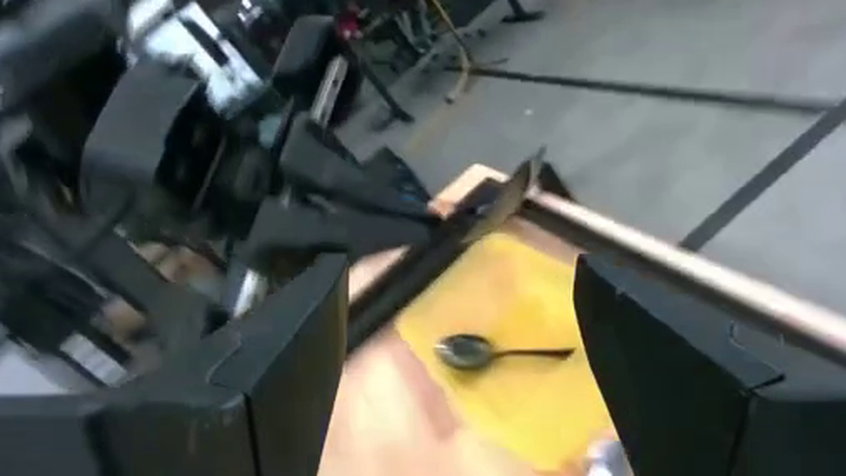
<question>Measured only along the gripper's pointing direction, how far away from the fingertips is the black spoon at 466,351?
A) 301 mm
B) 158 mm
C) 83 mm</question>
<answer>A</answer>
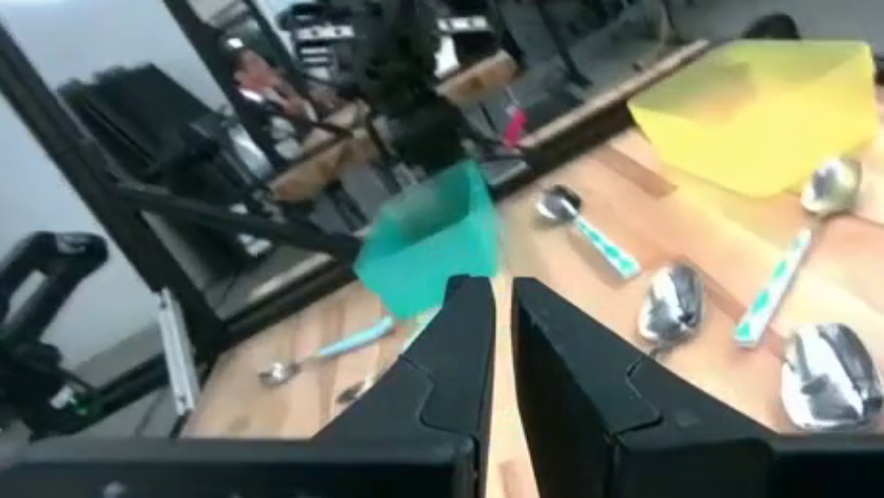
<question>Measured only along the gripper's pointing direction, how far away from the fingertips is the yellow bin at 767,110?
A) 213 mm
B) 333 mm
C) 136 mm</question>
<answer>B</answer>
